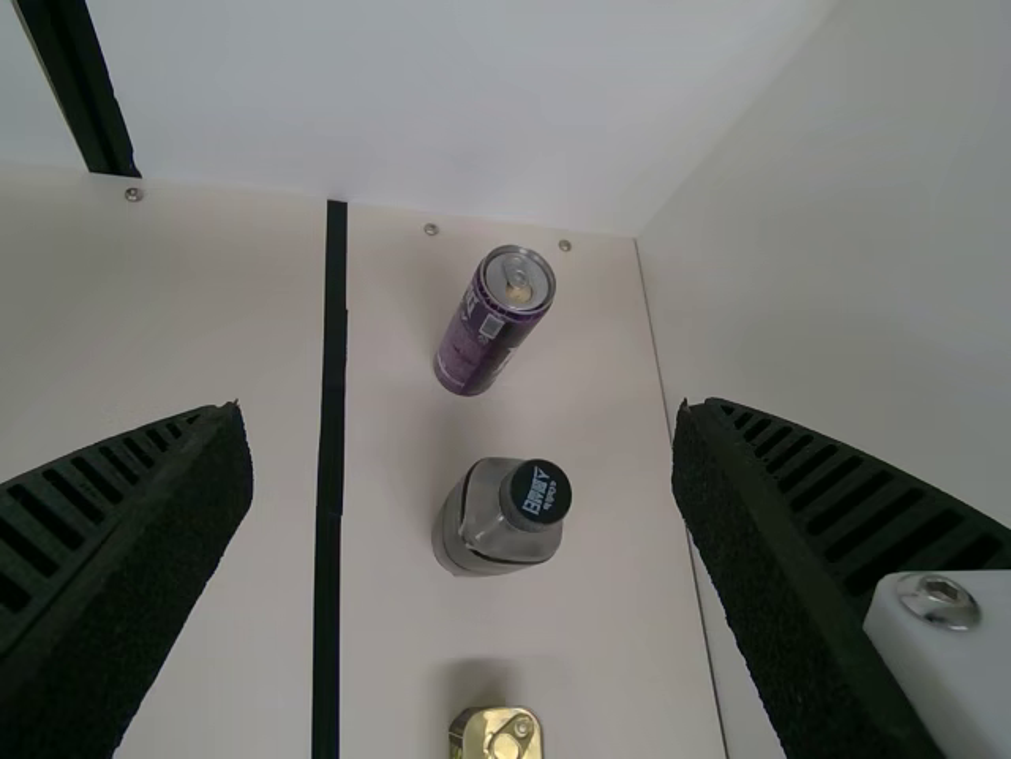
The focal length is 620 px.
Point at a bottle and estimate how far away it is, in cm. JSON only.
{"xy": [503, 513], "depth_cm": 35.7}
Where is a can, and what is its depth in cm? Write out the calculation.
Position in the image: (511, 291)
Opposite edges: (460, 305), (525, 338)
Apparent size = sqrt((525 - 460)^2 + (338 - 305)^2) = 73 px
Physical size ≈ 5.2 cm
Distance = focal length * physical size / apparent size = 620 * 5.2 / 73 = 44.2 cm
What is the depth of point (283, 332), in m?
0.517
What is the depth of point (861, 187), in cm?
41.1
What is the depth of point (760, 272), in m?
0.498
